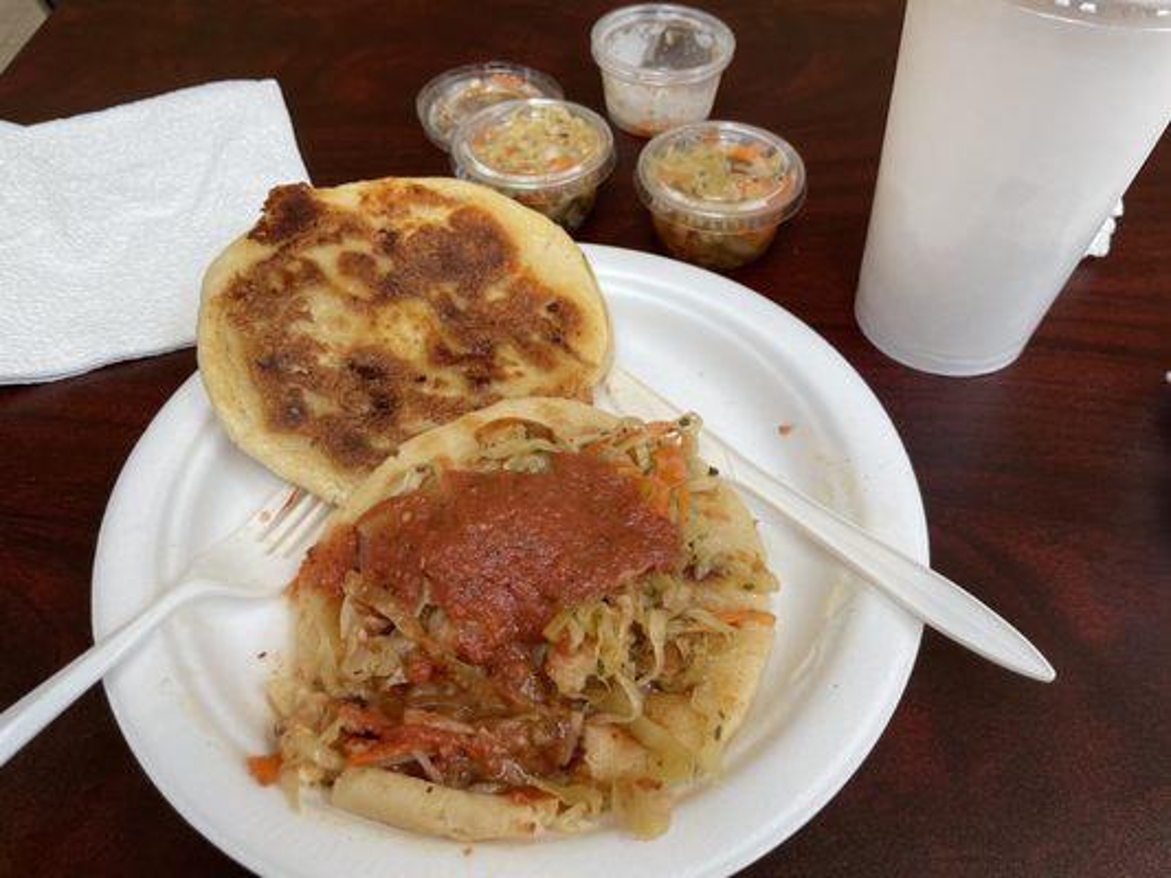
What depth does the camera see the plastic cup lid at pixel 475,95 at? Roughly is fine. About 23 inches.
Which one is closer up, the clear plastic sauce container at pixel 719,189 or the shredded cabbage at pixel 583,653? The shredded cabbage.
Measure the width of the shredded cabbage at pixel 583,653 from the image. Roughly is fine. About 6 inches.
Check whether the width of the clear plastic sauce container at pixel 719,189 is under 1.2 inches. No.
